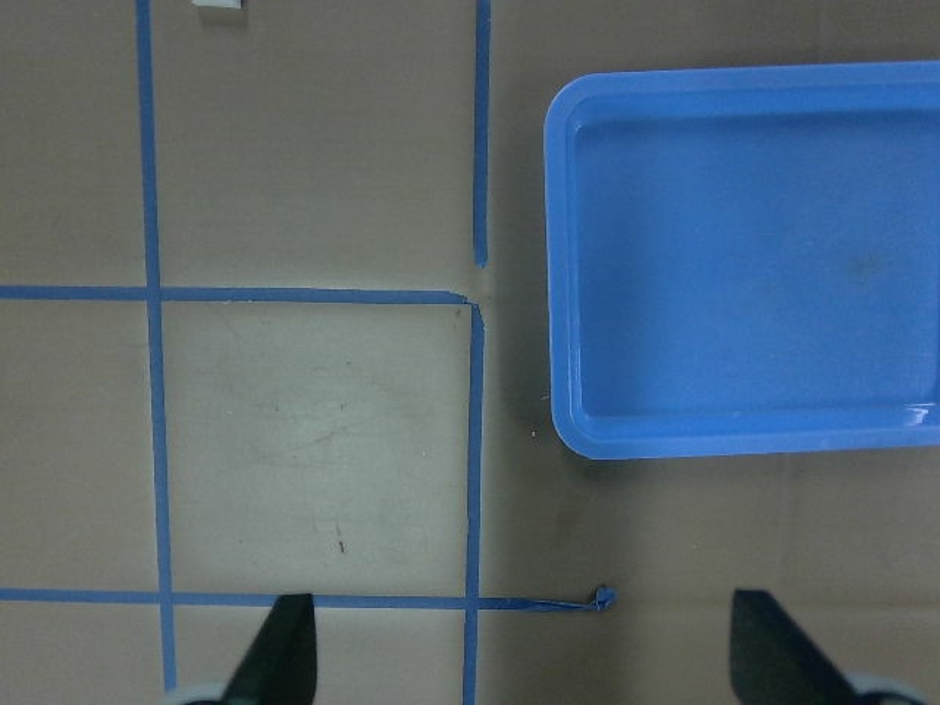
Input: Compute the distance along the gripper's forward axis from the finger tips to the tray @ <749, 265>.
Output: Still 35.4 centimetres.
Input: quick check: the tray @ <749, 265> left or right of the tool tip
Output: Easy: right.
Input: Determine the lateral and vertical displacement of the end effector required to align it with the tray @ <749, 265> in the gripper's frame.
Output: Go 18.8 centimetres right and 8.5 centimetres up.
